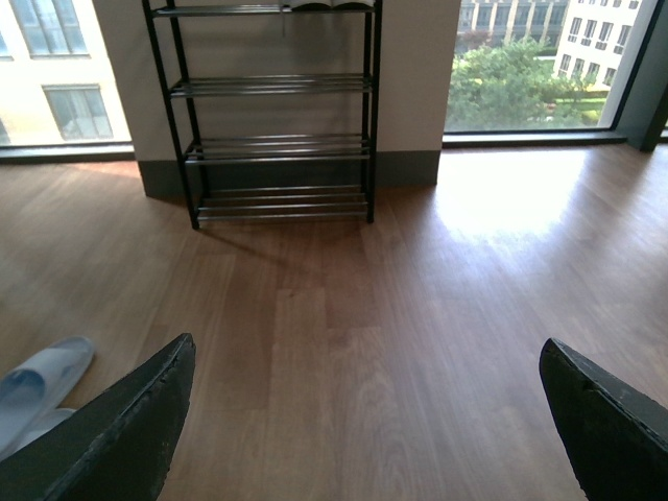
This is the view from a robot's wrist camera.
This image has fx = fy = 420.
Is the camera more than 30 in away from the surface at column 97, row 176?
Yes
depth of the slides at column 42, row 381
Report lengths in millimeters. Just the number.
667
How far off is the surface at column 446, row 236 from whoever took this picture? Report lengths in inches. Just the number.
43.4
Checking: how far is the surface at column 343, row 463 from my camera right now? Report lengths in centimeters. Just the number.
59.4
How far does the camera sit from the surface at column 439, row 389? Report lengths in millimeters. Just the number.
698
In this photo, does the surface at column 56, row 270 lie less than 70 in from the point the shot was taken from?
Yes
